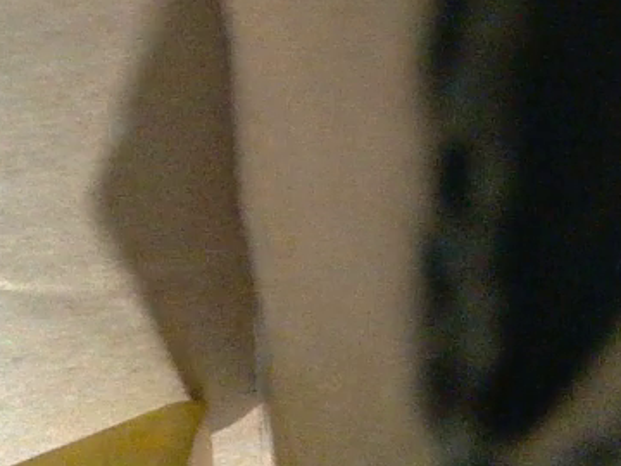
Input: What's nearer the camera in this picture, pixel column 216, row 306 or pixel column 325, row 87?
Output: pixel column 325, row 87
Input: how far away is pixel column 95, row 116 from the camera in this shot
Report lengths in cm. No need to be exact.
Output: 13
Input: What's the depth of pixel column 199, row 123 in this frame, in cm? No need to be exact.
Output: 14
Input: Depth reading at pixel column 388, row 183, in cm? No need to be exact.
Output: 14
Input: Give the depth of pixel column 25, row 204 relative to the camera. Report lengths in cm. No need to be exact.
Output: 14
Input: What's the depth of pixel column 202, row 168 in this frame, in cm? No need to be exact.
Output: 14
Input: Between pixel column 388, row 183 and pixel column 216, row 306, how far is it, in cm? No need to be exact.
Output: 5
